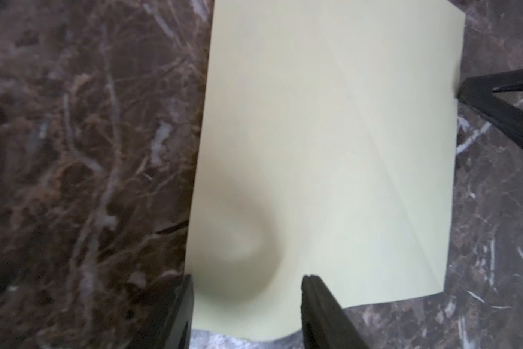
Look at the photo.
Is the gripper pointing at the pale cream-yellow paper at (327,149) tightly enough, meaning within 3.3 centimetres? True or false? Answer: False.
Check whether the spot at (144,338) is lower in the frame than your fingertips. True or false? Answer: True.
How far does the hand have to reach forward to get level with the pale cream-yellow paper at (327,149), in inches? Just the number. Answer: 2.2
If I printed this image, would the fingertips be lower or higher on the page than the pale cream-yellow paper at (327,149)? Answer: Lower.
